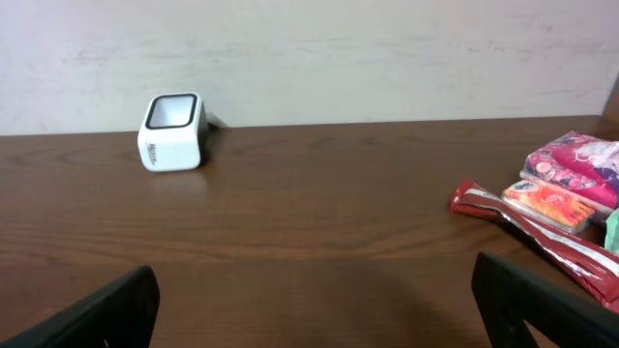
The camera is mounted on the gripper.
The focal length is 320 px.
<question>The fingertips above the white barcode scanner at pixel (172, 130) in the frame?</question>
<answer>no</answer>
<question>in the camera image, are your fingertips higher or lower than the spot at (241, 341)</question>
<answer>higher</answer>
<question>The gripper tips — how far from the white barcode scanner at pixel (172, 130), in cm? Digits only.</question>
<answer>42.4</answer>
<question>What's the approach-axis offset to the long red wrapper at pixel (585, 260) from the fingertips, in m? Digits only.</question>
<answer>0.148</answer>
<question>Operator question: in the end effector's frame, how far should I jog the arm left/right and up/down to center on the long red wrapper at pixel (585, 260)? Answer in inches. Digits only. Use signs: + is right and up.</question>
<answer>[9.7, -4.5]</answer>
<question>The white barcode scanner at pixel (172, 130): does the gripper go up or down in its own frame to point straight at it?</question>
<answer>down</answer>
